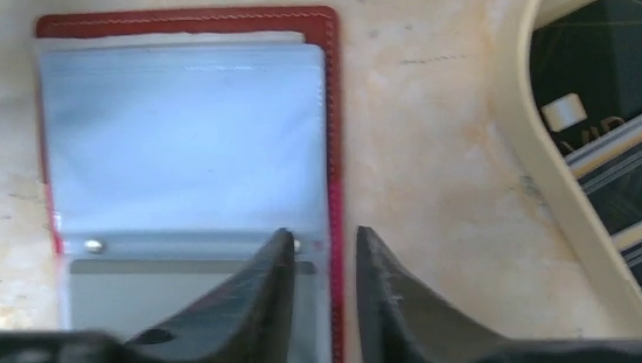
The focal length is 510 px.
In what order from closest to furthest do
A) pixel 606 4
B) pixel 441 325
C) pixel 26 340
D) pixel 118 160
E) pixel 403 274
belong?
pixel 26 340 < pixel 441 325 < pixel 403 274 < pixel 606 4 < pixel 118 160

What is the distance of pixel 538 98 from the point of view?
0.15 metres

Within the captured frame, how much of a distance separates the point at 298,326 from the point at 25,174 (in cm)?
11.2

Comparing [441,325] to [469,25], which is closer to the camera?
[441,325]

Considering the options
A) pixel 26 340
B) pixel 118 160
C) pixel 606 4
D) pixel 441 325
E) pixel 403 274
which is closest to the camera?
pixel 26 340

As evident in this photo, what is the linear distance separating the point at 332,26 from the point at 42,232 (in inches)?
5.05

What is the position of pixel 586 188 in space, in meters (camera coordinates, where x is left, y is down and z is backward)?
(-0.079, 0.002, -0.146)

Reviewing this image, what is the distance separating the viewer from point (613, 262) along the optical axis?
129mm

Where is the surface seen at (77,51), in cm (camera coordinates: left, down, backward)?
(8.0, -4.3, -16.8)

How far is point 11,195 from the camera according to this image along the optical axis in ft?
0.61

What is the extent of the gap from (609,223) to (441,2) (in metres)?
0.09

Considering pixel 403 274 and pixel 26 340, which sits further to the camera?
pixel 403 274

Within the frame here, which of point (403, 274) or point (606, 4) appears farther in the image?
point (606, 4)

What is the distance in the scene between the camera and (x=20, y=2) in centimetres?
17.5

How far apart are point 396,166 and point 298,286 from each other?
52 millimetres

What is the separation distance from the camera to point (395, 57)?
0.549 ft

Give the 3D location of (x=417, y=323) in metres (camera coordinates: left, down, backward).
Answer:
(-0.015, 0.022, -0.080)

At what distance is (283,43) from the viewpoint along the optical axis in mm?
160

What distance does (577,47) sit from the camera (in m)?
0.15

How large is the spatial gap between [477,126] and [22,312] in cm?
18.0

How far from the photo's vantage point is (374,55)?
168 millimetres

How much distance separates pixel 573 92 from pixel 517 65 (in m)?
0.04

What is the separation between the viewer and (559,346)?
0.03 meters
